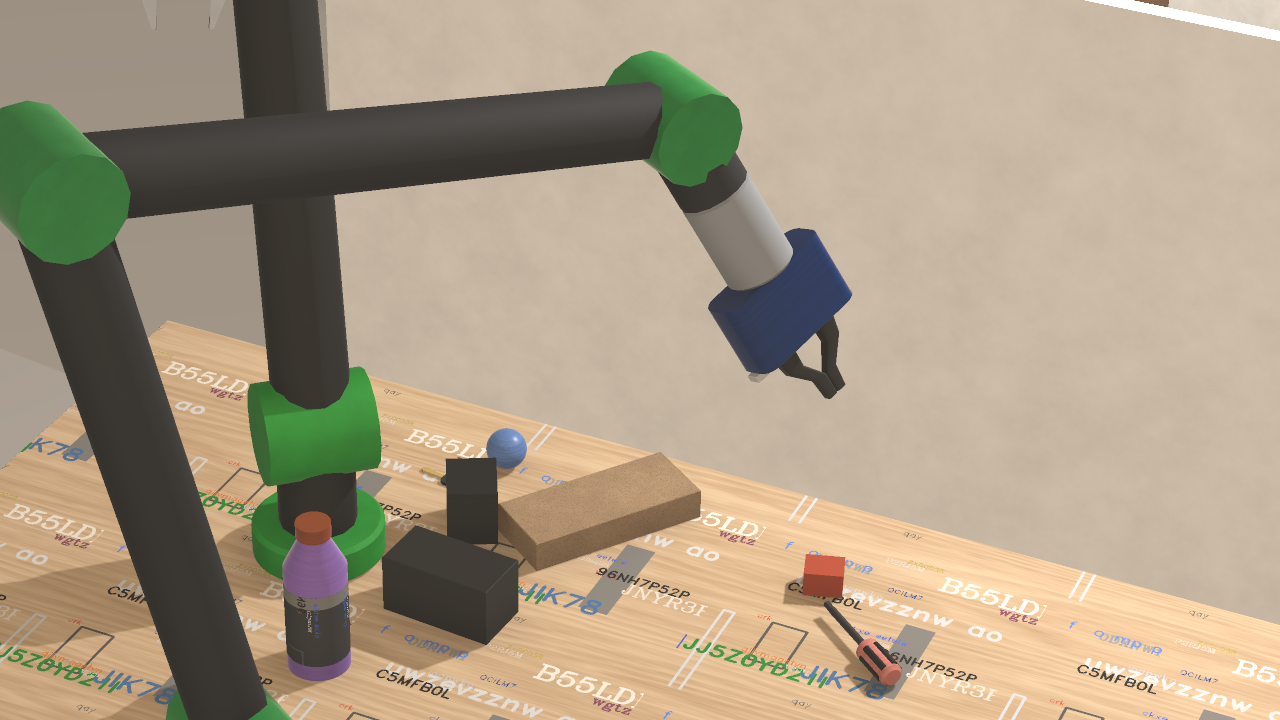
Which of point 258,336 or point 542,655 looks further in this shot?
point 258,336

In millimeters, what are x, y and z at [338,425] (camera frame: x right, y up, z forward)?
(-258, -56, 2691)

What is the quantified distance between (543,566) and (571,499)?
7.4cm

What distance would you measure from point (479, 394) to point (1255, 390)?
88.3 centimetres

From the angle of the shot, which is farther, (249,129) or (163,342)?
(163,342)

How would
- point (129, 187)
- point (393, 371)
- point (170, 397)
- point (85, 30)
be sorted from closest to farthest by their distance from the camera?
1. point (129, 187)
2. point (170, 397)
3. point (393, 371)
4. point (85, 30)

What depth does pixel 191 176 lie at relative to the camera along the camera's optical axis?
206.2 cm

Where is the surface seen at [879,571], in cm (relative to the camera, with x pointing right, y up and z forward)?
(21.3, -18.8, 278.8)

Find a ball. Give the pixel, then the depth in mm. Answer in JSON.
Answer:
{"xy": [506, 448], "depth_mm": 2887}

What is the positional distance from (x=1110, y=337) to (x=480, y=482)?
2.237 ft

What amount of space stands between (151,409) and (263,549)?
0.65 meters

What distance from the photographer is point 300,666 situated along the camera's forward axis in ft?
8.66

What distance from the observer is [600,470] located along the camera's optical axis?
2912mm

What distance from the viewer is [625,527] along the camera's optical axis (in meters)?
2.81

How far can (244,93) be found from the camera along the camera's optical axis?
8.541 feet

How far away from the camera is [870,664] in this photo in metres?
2.65

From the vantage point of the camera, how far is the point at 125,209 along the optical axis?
2.01m

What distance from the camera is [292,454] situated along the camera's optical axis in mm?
2684
